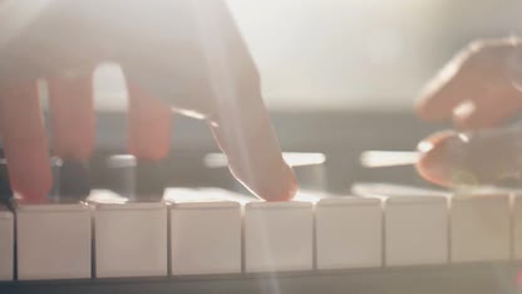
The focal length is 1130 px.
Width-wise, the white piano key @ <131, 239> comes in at 0.8in.
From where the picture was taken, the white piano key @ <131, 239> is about 12.8in away.
